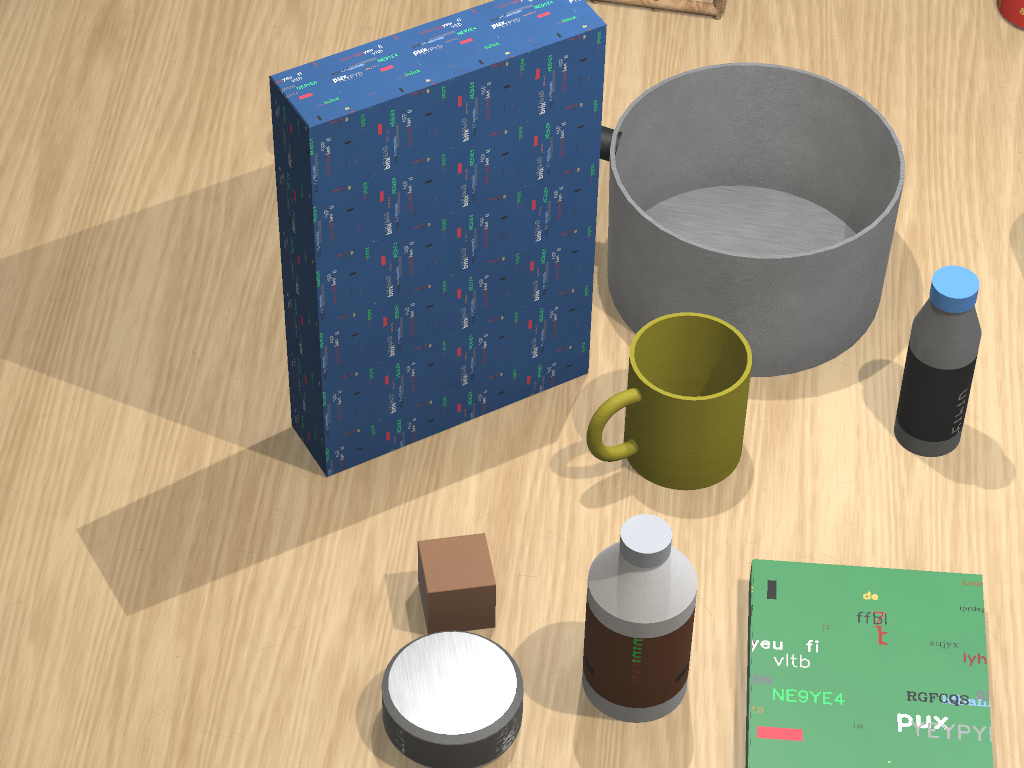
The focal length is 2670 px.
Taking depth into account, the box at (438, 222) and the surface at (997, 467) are 42 cm apart.
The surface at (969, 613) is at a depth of 165 cm.
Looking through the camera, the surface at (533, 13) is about 161 cm away.
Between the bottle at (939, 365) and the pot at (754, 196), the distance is 28 cm.
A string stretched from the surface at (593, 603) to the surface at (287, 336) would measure 29 cm.
